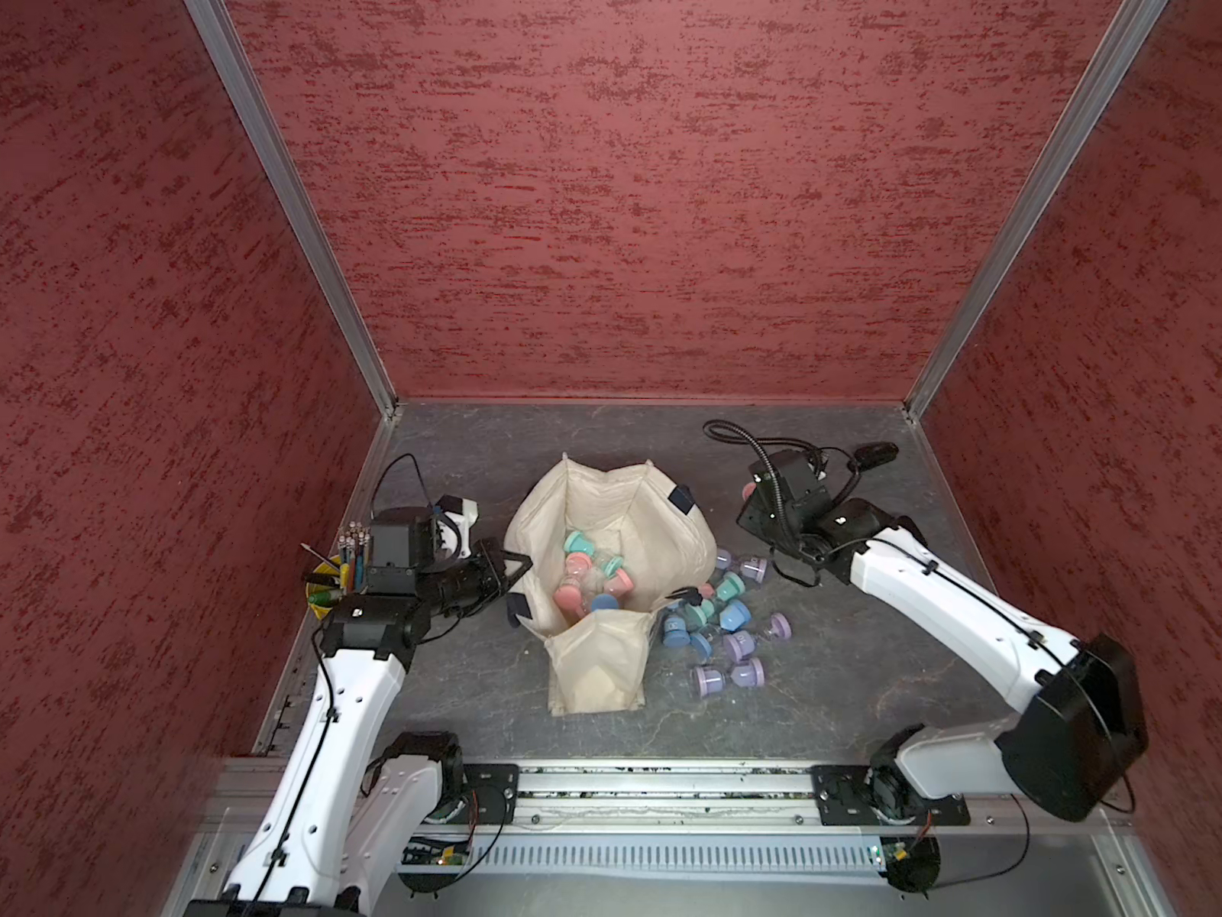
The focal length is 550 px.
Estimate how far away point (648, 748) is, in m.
0.797
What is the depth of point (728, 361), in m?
1.181
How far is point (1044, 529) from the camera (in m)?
0.900
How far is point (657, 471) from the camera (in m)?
0.824
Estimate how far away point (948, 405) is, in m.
1.161
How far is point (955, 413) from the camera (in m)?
1.136
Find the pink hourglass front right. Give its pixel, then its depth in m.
(571, 598), 0.871 m
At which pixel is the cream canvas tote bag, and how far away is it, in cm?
(632, 510), 96.5 cm
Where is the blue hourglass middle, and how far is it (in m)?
(735, 615), 0.894 m
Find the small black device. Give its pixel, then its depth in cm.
(868, 456), 109.8 cm
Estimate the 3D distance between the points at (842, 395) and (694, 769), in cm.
85.4
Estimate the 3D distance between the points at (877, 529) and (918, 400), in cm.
79.8
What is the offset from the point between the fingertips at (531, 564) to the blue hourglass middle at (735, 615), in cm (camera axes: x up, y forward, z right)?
-11.0, 13.5, 30.8
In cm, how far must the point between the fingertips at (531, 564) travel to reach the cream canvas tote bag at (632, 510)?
25.5
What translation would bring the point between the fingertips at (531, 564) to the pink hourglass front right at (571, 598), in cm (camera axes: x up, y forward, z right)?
-7.6, 11.2, 4.4
